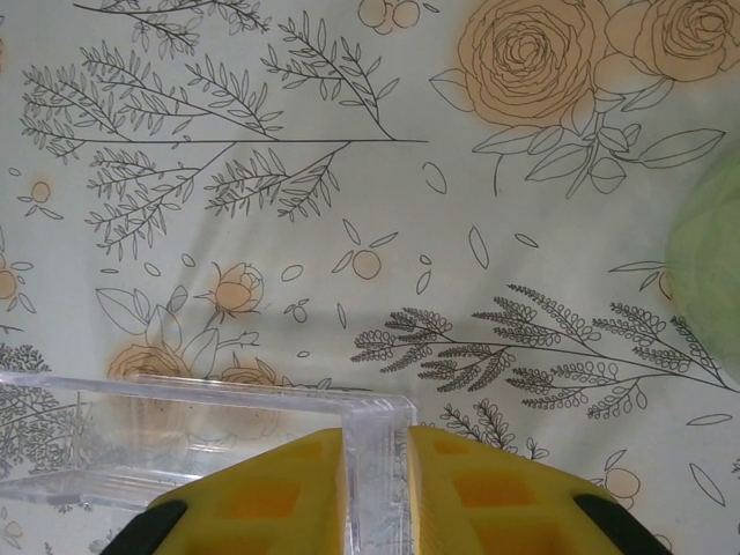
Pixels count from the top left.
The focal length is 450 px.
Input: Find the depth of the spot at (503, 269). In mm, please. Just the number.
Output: 134
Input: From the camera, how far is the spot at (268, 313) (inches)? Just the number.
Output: 6.0
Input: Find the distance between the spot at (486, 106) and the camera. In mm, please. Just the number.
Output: 131
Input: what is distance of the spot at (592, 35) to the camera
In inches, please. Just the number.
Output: 4.9
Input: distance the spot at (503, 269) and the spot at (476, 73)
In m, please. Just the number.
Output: 0.058
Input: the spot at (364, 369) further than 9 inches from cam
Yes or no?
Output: No.
